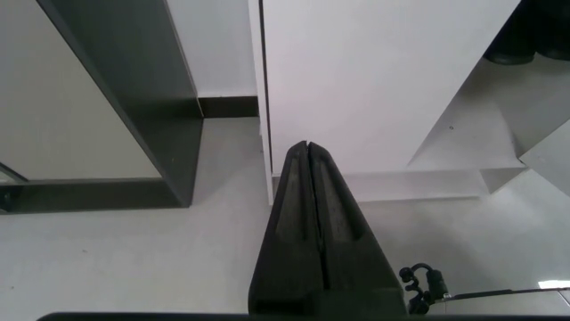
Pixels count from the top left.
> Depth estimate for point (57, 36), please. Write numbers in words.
Twenty-seven centimetres
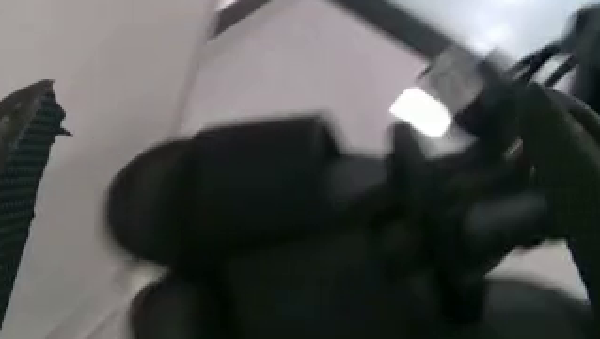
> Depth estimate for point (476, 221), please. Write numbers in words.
Thirty-three centimetres
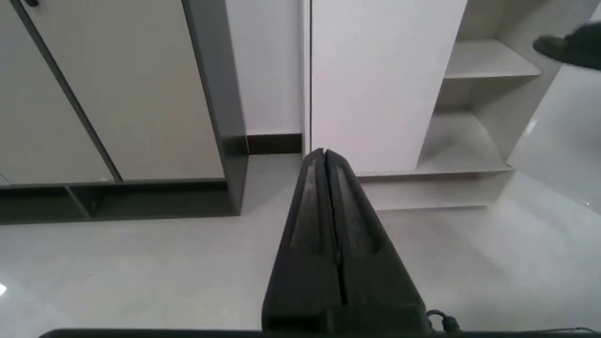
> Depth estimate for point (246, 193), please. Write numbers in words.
Eighty-two centimetres
